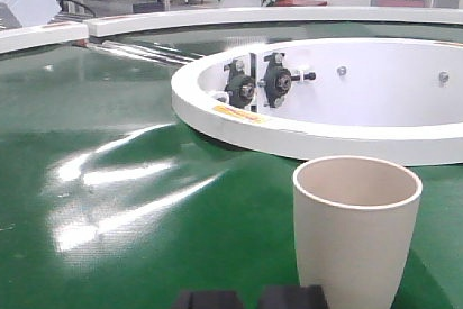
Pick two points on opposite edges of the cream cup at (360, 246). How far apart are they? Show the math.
Physical span ≈ 6.9 cm
Edges: (295, 233), (407, 257)
Apparent span = √((407 - 295)² + (257 - 233)²) = 115 px
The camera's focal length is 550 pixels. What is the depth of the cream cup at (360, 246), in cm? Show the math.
Depth = focal length × physical span / apparent span = 550 × 6.9 / 115 = 33.0 cm
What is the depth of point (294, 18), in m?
1.562
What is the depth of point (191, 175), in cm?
58.8
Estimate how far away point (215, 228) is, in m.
0.485
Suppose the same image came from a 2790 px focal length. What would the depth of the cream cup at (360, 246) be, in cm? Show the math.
Depth = focal length × physical span / apparent span = 2790 × 6.9 / 115 = 167.4 cm
